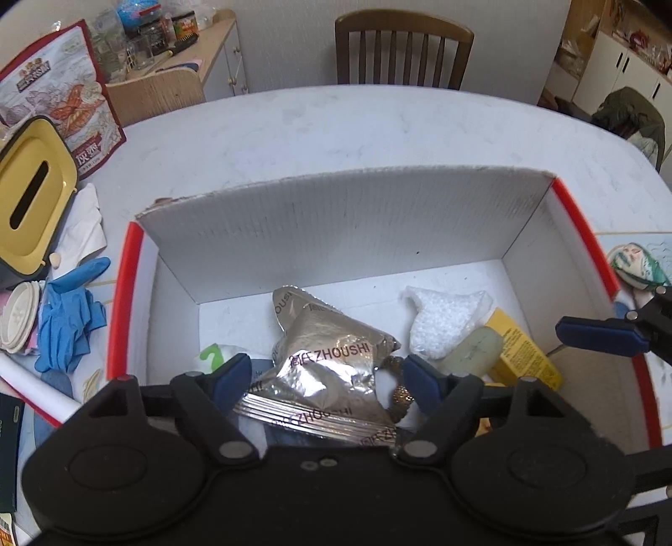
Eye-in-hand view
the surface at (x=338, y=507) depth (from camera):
4 cm
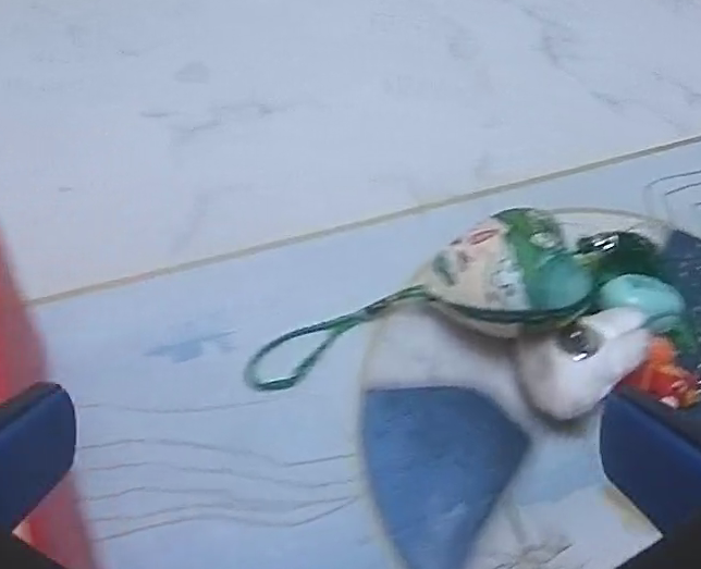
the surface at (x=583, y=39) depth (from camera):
48 cm
